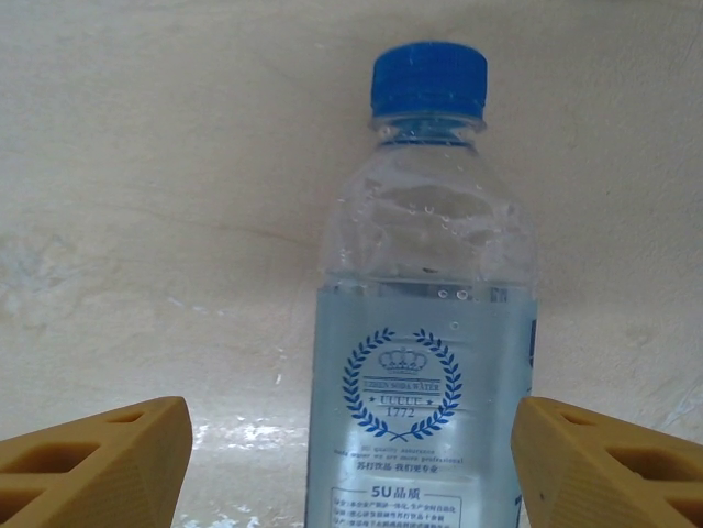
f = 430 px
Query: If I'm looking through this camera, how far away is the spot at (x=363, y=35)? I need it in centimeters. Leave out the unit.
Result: 15.0
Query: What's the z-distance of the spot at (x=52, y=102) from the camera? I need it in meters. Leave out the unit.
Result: 0.155
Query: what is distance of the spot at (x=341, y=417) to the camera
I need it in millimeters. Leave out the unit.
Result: 108
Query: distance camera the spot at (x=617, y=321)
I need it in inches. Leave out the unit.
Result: 6.1
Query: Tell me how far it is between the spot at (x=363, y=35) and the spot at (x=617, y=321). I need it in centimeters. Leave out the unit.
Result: 13.7
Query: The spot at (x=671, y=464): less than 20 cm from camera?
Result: Yes
